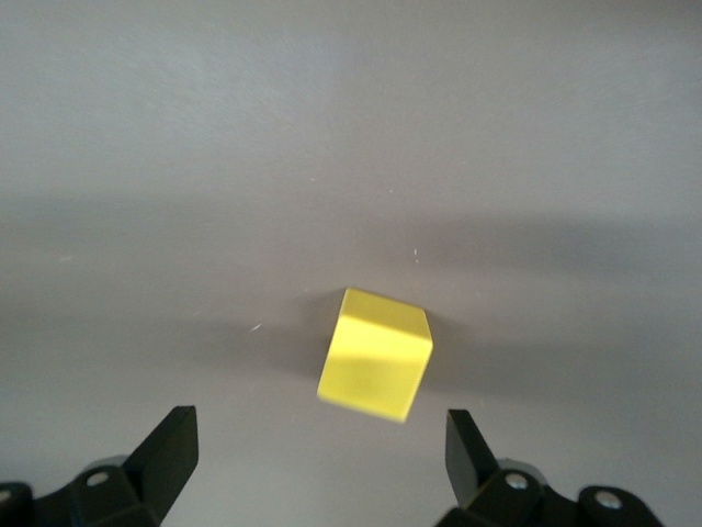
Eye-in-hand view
### Need depth of the surface at 314,323 from the camera.
roughly 0.268 metres

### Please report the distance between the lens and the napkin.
I don't see the napkin anywhere in the frame.

### Need depth of the surface at 19,92 from the camera.
roughly 0.245 metres

### Find a yellow block. Give the pixel, then the depth in metres.
375,355, 0.219 metres

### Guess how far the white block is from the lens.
This photo doesn't show any white block.

